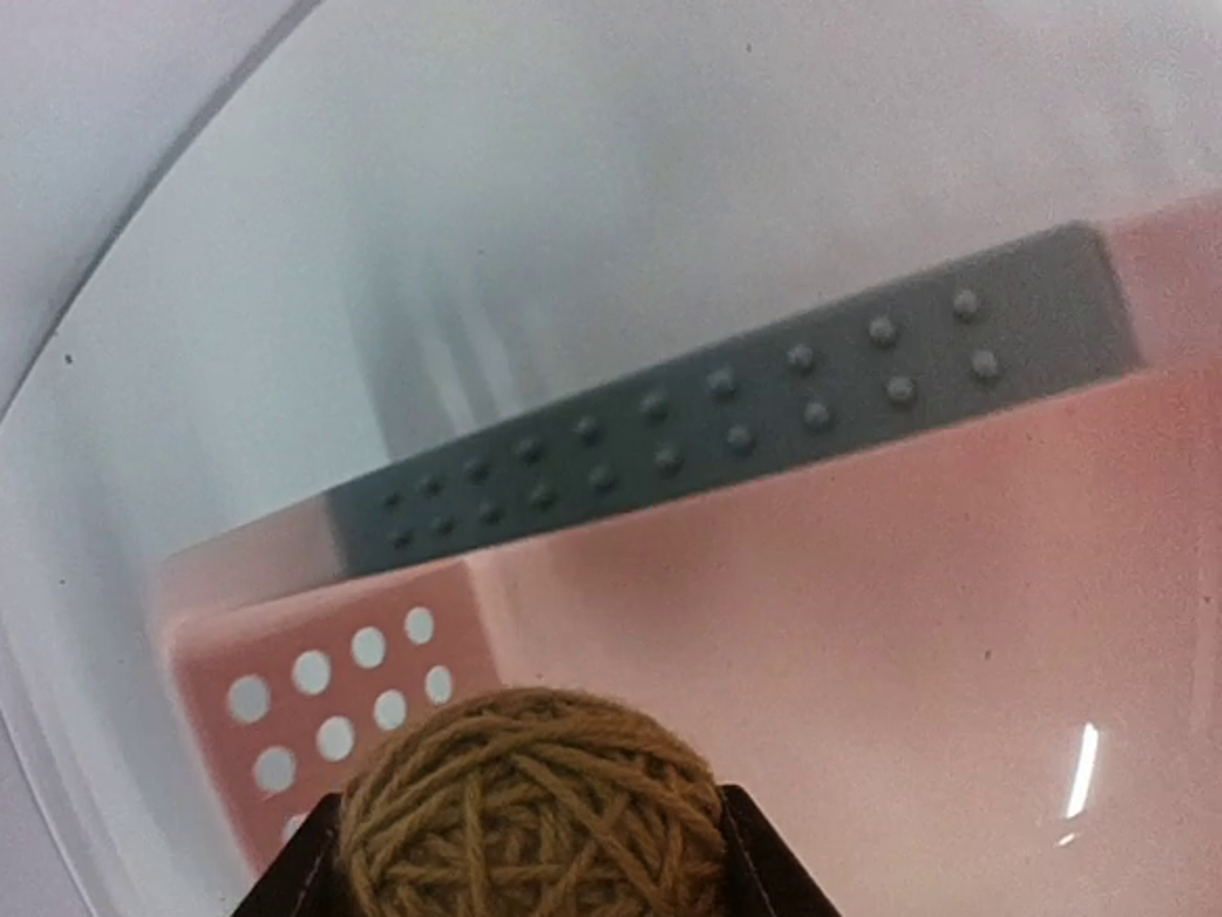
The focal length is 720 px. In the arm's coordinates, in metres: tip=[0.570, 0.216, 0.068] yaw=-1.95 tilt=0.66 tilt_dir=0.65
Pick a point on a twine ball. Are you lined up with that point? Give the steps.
Twine ball: pixel (536, 817)
Spot straight below the gripper: (702, 668)
Gap right in the picture ≈ 0.012 m, ignoring height (the point only appears left of the landing spot because of the viewpoint)
Gap up in the picture ≈ 0.017 m, ignoring height (the point only appears below the landing spot because of the viewpoint)
Picture right, in the arm's axes = (cos(yaw), sin(yaw)) = (cos(-1.95), sin(-1.95)) = (-0.370, -0.929)
Picture up, in the arm's axes = (-sin(yaw), cos(yaw)) = (0.929, -0.370)
Move = gap right · picture right + gap up · picture up = 0.012 · (-0.370, -0.929) + 0.017 · (0.929, -0.370) = (0.011, -0.017) m
Goal = tip + move = (0.570, 0.216) + (0.011, -0.017) = (0.581, 0.199) m
Distance to move = √(0.011² + (-0.017)²) = 0.02025 m
Lined up (within 0.02 m)? 0.02025 ≥ 0.02, so no
